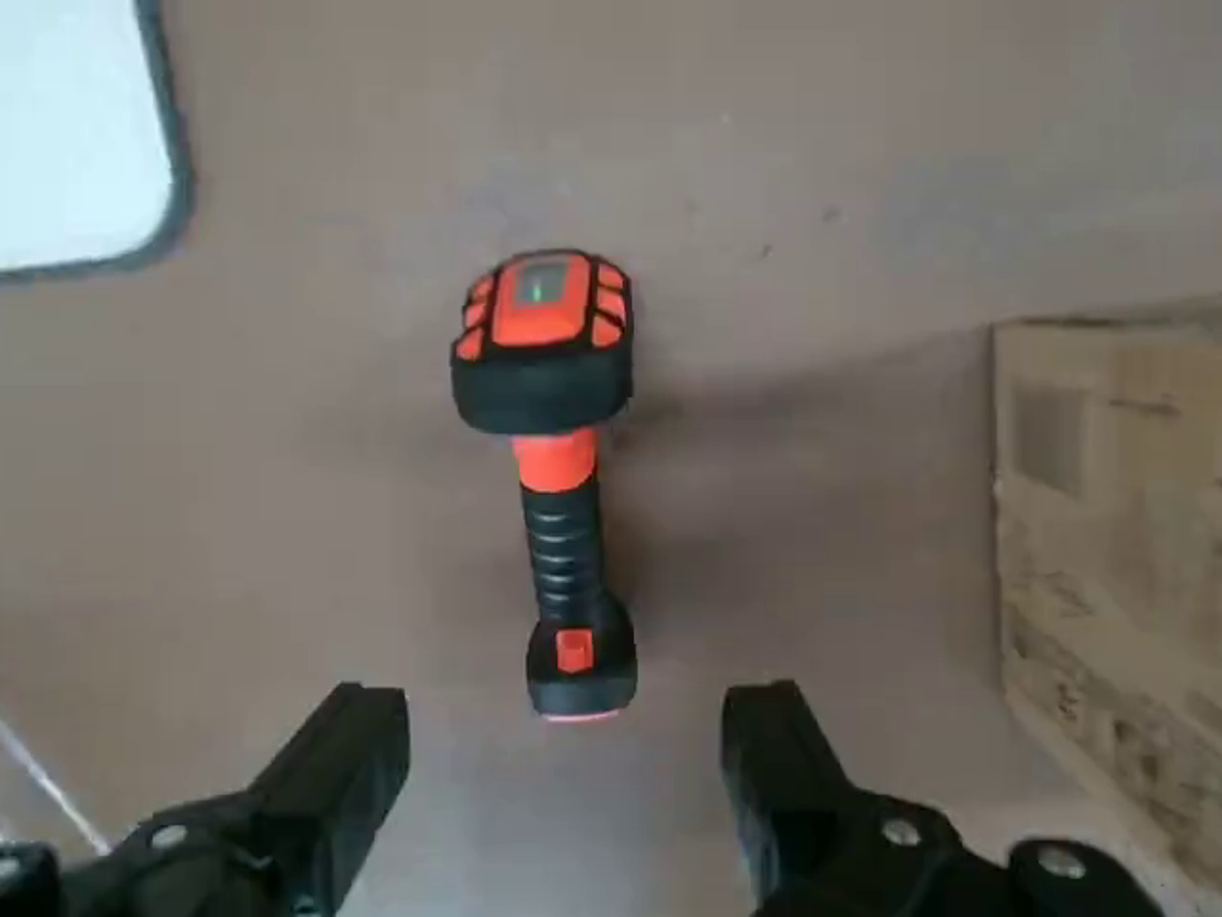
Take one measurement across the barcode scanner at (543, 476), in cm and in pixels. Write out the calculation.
Physical size ~ 20.0 cm
Opposite edges: (541, 251), (546, 717)
Size in pixels = sqrt((546 - 541)**2 + (717 - 251)**2) = 466 px
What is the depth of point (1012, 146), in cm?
32.7
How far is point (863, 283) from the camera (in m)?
0.340
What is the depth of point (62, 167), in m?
0.334
